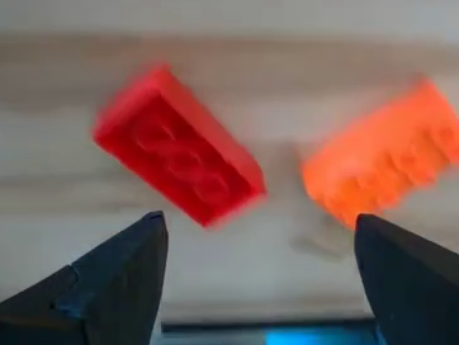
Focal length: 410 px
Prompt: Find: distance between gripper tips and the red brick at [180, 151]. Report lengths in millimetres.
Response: Distance is 50 mm.

